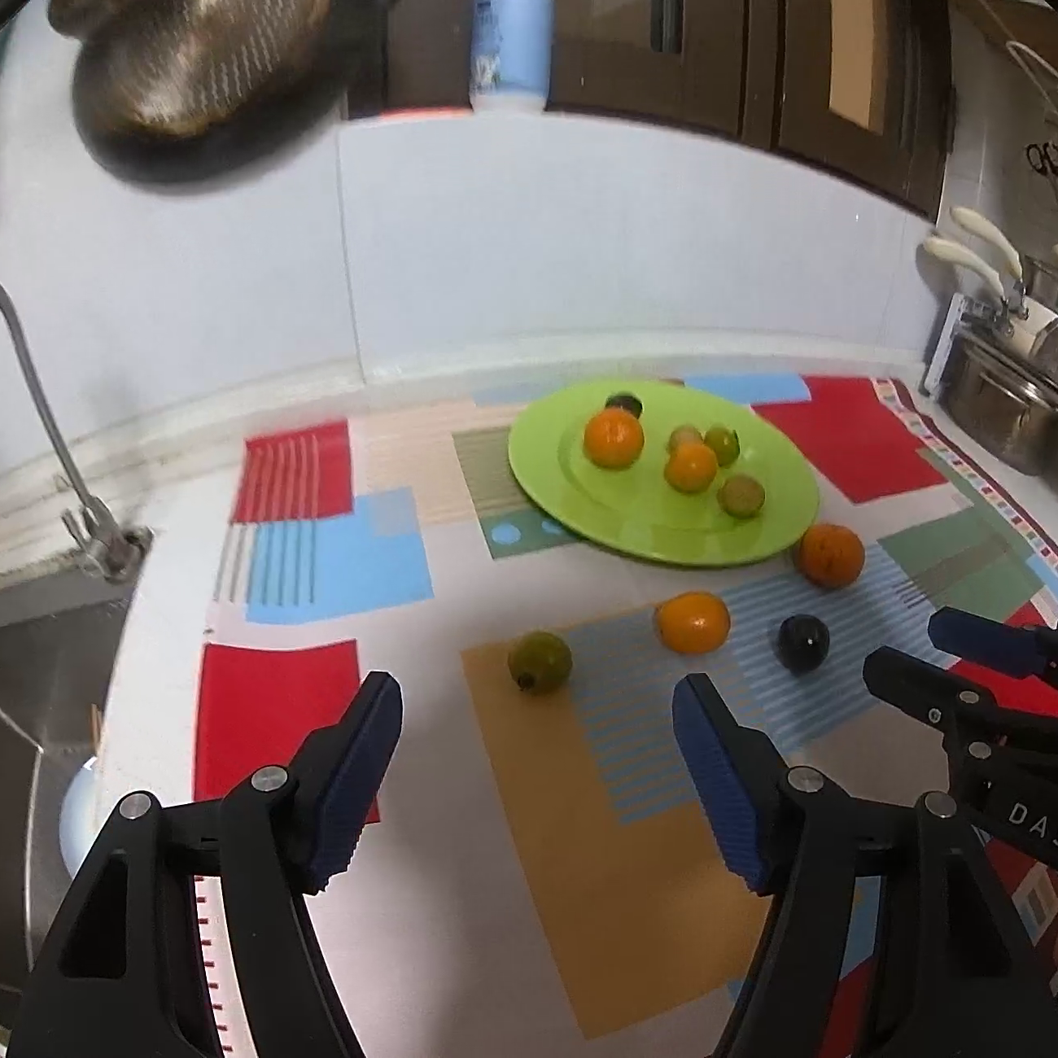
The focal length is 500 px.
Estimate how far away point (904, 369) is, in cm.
50.4
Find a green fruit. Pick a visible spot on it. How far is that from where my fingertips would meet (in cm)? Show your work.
Where the fingertips would meet: at (536, 682), depth ~ 13.1 cm
Green fruit: at (540, 662), depth ~ 20.8 cm
Forward = object depth - fingertip depth = 20.8 - 13.1 = 7.7 cm
Right of the fingertips ~ 0.2 cm
Down from the fingertips ~ 1.2 cm
Distance = sqrt(forward**2 + right**2 + down**2) = sqrt(7.7**2 + 0.2**2 + 1.2**2) = 7.8 cm
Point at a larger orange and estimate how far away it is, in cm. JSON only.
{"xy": [831, 556], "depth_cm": 25.0}
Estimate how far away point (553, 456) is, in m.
0.333
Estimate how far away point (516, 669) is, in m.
0.209
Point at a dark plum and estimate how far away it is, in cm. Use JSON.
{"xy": [802, 642], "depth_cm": 21.4}
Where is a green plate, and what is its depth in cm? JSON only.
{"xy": [534, 455], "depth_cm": 32.8}
